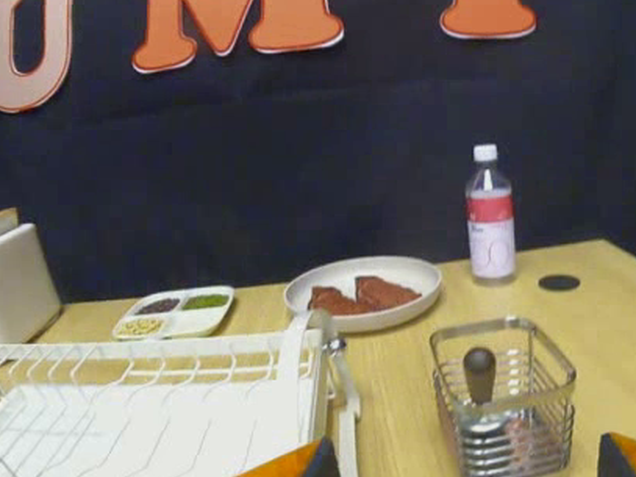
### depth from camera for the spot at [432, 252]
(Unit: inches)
32.3 inches

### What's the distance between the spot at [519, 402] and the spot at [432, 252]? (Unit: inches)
23.2 inches

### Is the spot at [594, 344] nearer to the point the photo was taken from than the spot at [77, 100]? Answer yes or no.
yes

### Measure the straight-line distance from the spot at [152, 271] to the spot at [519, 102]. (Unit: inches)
27.4 inches

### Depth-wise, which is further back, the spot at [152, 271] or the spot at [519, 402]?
the spot at [152, 271]

